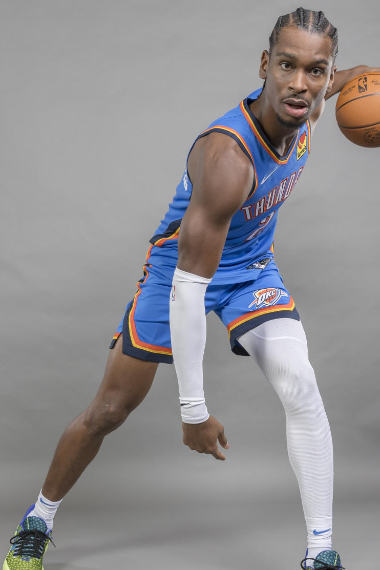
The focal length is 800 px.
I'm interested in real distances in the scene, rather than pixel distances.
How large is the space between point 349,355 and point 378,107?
1.93m

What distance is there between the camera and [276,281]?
3496 mm

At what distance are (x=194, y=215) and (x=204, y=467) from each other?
7.51 feet

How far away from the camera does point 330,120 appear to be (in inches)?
195

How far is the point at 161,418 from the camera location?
4.76m

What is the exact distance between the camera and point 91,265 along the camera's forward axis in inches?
190

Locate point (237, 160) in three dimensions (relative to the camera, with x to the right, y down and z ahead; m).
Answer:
(0.17, -0.45, 2.92)

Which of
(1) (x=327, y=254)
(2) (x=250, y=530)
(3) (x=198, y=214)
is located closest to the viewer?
(3) (x=198, y=214)

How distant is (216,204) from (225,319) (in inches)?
29.2

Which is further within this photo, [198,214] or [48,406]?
[48,406]

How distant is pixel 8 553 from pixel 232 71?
3.07 m

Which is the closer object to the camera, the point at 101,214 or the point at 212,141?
the point at 212,141

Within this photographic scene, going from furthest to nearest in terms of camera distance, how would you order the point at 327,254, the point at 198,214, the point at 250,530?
the point at 327,254
the point at 250,530
the point at 198,214

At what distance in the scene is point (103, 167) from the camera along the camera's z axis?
4.90 metres

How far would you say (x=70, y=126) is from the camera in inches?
194

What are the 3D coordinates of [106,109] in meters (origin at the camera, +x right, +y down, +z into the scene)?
(-0.51, -1.07, 4.93)

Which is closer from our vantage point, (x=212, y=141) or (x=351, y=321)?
(x=212, y=141)

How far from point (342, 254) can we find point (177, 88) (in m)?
1.43

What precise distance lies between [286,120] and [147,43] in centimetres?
222

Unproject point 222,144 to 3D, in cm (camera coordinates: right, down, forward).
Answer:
(12, -52, 296)

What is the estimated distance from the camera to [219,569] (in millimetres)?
3606

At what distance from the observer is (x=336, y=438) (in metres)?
4.78

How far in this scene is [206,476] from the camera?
15.3ft
